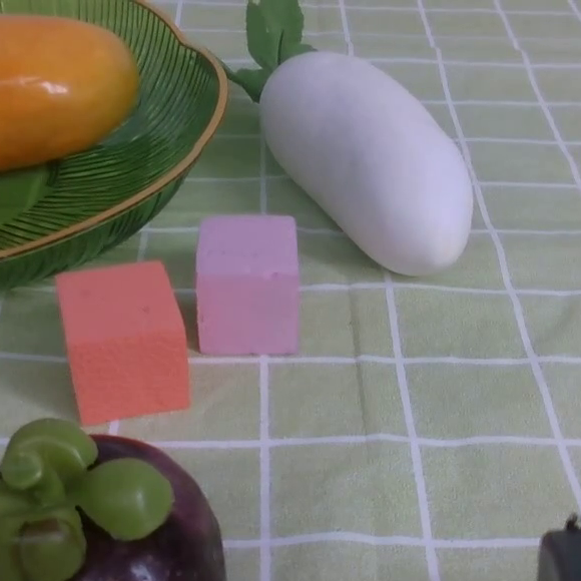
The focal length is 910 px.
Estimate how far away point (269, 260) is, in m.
0.297
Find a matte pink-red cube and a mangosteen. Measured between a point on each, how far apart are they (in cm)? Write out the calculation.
Matte pink-red cube: at (245, 251), depth ≈ 29.9 cm
Mangosteen: at (81, 534), depth ≈ 19.1 cm
Difference across the image ≈ 7.9 cm
Depth difference = 29.9 - 19.1 = 10.8 cm
Straight-line distance = sqrt(difference across the image^2 + depth difference^2) = sqrt(7.9^2 + 10.8^2) = 13.4 cm
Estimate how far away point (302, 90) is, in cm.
36.0
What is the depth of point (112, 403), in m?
0.286
